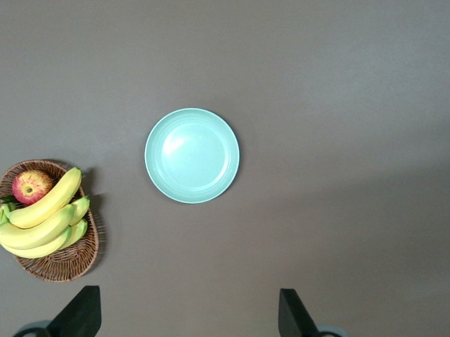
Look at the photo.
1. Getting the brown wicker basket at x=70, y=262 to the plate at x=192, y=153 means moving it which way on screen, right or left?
Right.
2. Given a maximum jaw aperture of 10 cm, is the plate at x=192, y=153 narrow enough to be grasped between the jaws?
No.
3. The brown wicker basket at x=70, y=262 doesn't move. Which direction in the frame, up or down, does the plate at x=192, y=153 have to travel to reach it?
Down.
